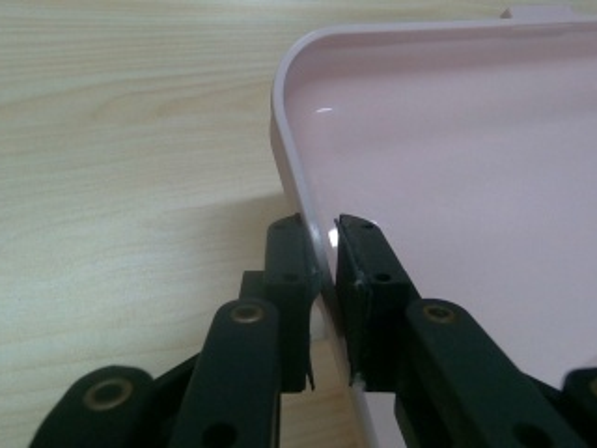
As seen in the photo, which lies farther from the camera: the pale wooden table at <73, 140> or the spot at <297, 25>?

The spot at <297, 25>.

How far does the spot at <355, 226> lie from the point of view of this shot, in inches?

3.9 inches.

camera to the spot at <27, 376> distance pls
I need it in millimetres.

175 millimetres.

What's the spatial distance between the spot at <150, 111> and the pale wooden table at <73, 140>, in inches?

1.7 inches.

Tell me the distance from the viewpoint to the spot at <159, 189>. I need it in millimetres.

210 millimetres.

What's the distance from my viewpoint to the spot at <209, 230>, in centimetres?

21.3 centimetres.

